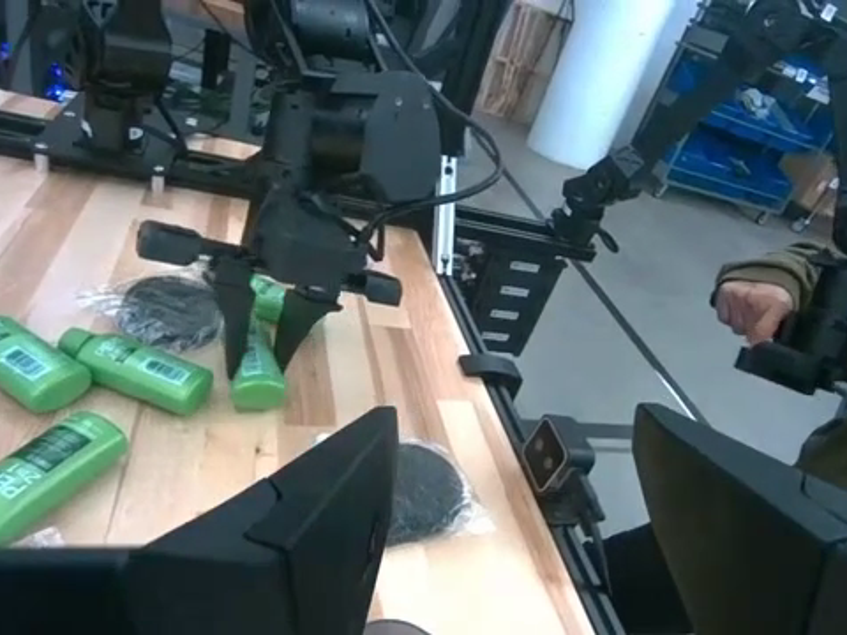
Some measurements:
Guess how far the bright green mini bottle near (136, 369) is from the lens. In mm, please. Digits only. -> 378
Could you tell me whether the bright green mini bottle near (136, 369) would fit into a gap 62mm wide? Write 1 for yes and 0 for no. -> 1
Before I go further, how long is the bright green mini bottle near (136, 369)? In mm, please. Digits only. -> 103
